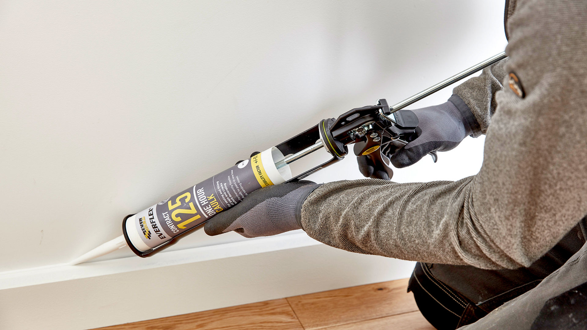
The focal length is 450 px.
The physical length of the caulk gun located at <275, 170> comes to roughly 56 cm.
The maximum extent of the sealant cartridge located at <202, 202> is roughly 21 cm.
The real-world width of the sealant cartridge located at <202, 202> is close to 4 cm.
